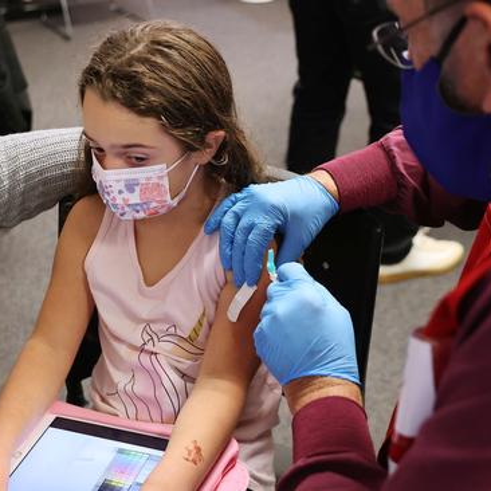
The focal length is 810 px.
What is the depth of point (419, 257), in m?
2.61
